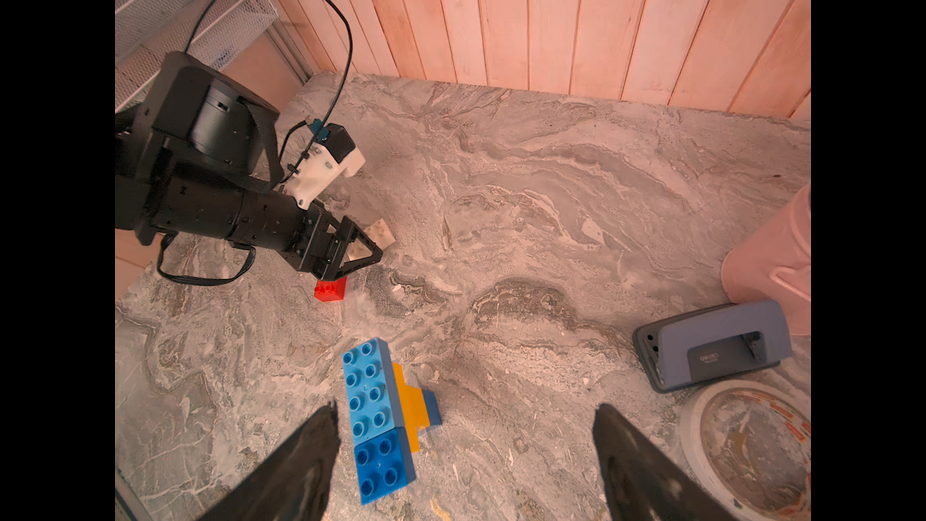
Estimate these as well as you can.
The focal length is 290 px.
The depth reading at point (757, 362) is 25 cm.
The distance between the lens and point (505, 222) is 39 cm.
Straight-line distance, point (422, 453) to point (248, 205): 27 cm.
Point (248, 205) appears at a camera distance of 26 cm.
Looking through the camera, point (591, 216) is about 37 cm away.
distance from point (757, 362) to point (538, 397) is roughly 19 cm
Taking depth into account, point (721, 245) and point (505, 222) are 24 cm apart.
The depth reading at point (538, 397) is 30 cm.
